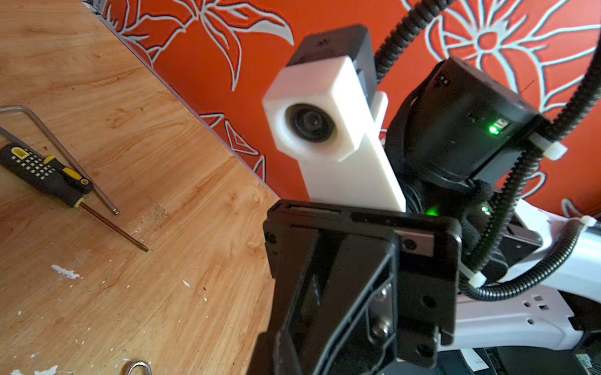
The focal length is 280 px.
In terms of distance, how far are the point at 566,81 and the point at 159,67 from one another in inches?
30.71

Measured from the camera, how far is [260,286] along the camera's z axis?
472 millimetres

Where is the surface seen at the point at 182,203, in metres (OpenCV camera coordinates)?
(-0.194, 0.023, 0.449)

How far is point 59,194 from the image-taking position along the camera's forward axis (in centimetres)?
31.1

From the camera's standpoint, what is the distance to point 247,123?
664 mm

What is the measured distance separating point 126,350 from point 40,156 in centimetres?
23.4

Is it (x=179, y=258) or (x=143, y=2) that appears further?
(x=143, y=2)

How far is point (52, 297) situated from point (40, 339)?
0.121 ft

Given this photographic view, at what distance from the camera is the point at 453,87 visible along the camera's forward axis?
0.183 m

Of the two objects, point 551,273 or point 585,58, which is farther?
point 585,58

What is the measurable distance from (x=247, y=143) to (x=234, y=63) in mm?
172

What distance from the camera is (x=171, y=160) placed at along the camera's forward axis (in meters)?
0.479

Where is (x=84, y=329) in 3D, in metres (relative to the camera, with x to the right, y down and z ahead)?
(-0.224, 0.137, 0.274)

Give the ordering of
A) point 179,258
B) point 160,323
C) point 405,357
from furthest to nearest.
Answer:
point 179,258, point 160,323, point 405,357

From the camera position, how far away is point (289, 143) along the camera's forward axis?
4.57 inches

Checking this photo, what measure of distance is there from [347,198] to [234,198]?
0.418 metres

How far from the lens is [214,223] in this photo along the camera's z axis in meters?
0.473

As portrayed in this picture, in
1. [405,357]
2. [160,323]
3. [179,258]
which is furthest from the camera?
[179,258]

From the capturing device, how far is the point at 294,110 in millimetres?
106

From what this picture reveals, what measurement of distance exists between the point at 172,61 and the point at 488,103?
2.169 ft

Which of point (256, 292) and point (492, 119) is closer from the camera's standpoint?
point (492, 119)

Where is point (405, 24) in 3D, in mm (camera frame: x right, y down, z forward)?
(45, -67, 130)

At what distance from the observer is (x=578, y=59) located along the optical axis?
482 millimetres
